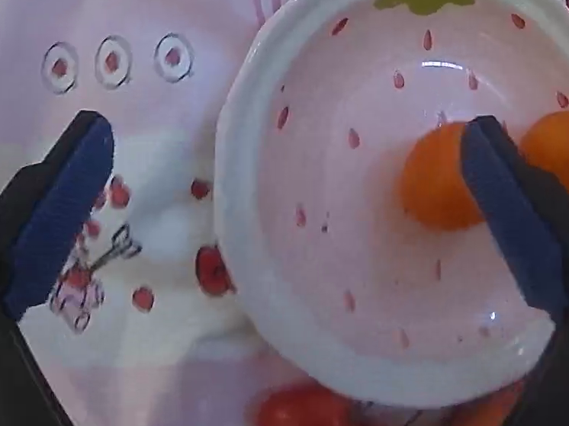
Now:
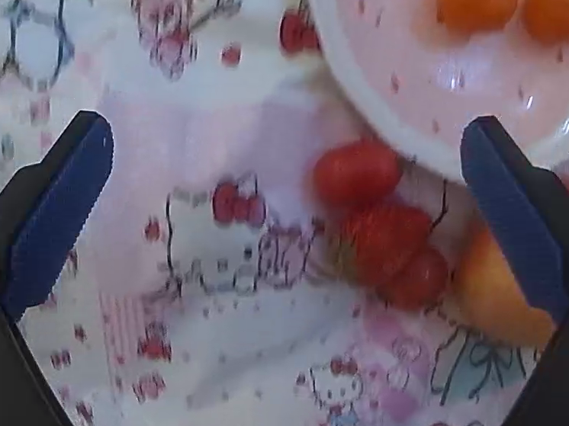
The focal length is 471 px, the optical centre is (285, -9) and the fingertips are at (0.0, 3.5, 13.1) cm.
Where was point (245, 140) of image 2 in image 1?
[170, 400]
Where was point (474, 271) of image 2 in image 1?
out of view
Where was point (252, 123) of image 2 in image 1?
[174, 382]
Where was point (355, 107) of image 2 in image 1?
[293, 362]
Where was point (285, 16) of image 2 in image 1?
[200, 251]
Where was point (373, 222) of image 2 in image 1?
out of view
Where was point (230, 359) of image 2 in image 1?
out of view
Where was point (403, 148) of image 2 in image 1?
[356, 393]
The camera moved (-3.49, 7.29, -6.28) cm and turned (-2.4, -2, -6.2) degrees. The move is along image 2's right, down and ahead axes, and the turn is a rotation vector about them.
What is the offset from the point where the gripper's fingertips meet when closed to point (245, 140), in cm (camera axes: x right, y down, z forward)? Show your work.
Same point in image 1: (170, 400)
Lens distortion: too large to triangulate
Depth by eye ≈ 18.3 cm
Right of the camera ≈ -1.6 cm
Down from the camera ≈ 6.0 cm
From the fingertips = (right, down, depth) - fingertips = (-1.6, 6.0, 18.3) - (0.0, 3.5, 13.1) = (-1.6, 2.5, 5.2) cm
Between the fingers? no
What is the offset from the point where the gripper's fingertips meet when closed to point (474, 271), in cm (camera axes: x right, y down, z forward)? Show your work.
Same point in image 1: out of view, so can't triangulate
Depth by eye ≈ 16.3 cm
Right of the camera ≈ 8.1 cm
Down from the camera ≈ 12.0 cm
From the fingertips = (right, down, depth) - fingertips = (8.1, 12.0, 16.3) - (0.0, 3.5, 13.1) = (8.1, 8.5, 3.2) cm
Between the fingers? no
